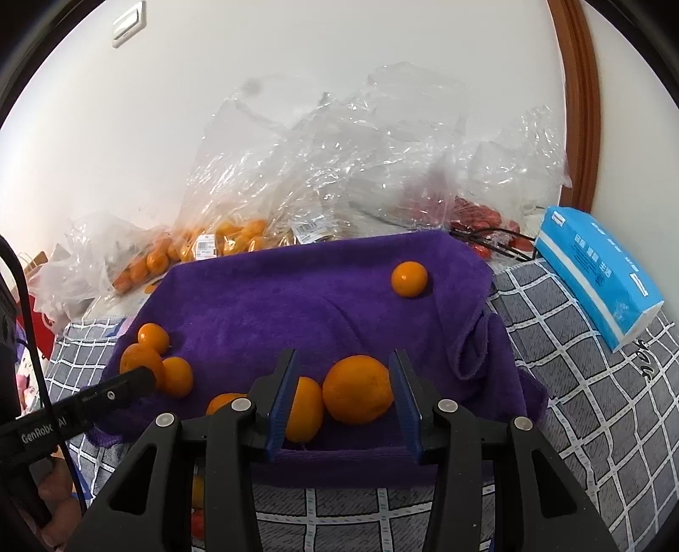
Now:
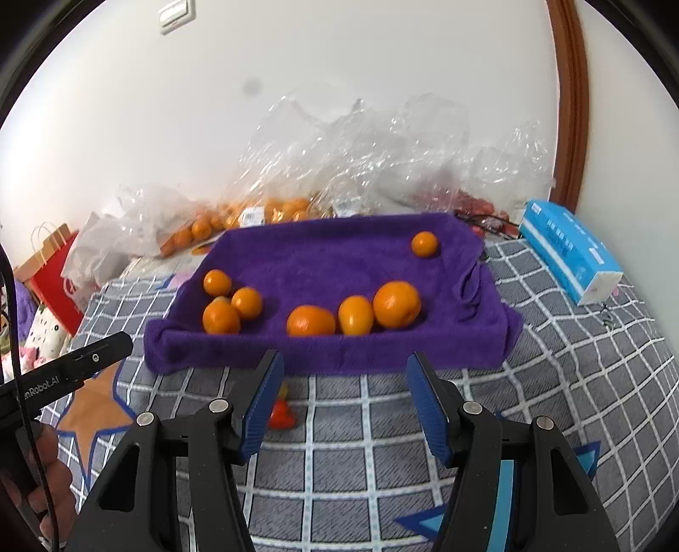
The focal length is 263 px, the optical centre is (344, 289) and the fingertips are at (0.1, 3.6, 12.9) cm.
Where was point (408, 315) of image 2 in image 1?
[374, 409]
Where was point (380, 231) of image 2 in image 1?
[351, 261]
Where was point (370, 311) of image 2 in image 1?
[319, 401]
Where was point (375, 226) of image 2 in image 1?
[344, 254]
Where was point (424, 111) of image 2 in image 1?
[403, 91]
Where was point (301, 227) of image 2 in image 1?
[251, 260]
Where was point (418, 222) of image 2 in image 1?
[400, 246]
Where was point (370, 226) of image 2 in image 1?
[337, 254]
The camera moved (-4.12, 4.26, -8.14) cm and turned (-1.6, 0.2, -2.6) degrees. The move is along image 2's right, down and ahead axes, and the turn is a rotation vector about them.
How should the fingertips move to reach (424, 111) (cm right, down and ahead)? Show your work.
Match in image 1: (403, 91)
Lens distortion: too large to triangulate
Depth ≈ 22.6 cm
Right of the camera ≈ 8.7 cm
Down from the camera ≈ -19.4 cm
From the fingertips = (right, down, depth) − fingertips = (8.7, -19.4, 22.6) − (0.1, 3.6, 12.9) = (8.6, -23.0, 9.7) cm
Between the fingers? no
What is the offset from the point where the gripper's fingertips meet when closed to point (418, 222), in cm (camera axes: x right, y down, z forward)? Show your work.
Match in image 1: (400, 246)
Lens distortion: too large to triangulate
Depth ≈ 33.5 cm
Right of the camera ≈ 9.9 cm
Down from the camera ≈ -9.1 cm
From the fingertips = (right, down, depth) − fingertips = (9.9, -9.1, 33.5) − (0.1, 3.6, 12.9) = (9.8, -12.7, 20.6) cm
Between the fingers? no
